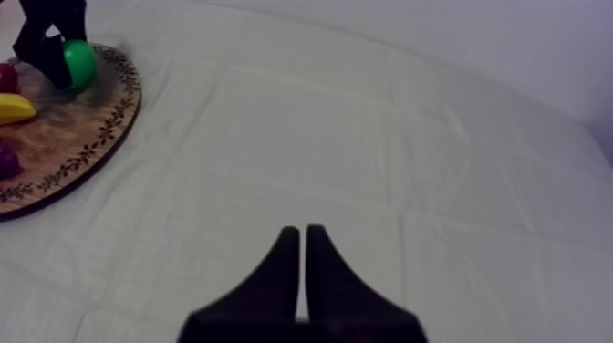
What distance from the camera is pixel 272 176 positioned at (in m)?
0.353

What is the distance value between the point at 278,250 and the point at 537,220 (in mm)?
421

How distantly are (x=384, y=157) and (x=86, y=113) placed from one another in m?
0.357

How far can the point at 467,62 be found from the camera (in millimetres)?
604

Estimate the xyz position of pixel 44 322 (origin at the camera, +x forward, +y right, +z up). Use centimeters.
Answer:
(19.8, -21.3, -11.7)

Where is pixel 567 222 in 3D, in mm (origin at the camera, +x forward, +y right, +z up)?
(404, 353, -69)

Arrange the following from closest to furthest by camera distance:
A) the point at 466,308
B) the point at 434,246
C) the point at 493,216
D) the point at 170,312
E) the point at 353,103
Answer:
the point at 170,312 → the point at 466,308 → the point at 434,246 → the point at 493,216 → the point at 353,103

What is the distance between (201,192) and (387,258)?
0.603 ft

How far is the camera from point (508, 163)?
454 millimetres

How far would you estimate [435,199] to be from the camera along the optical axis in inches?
14.92

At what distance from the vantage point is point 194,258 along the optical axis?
274 millimetres

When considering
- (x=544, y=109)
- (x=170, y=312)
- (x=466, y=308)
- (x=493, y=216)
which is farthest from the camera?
(x=544, y=109)

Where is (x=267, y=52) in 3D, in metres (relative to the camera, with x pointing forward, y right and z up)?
(0.511, -0.074, 0.182)

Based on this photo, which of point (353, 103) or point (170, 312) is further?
point (353, 103)

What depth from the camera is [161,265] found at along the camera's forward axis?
0.263 metres

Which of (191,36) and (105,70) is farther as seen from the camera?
(191,36)

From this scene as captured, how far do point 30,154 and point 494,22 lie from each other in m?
0.725

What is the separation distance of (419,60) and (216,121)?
1.282 ft

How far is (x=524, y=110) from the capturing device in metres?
0.581

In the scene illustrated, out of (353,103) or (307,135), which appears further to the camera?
(353,103)

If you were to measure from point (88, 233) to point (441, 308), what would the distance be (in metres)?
0.321

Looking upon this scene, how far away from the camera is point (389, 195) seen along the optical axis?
1.215 feet

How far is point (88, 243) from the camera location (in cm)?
25.7
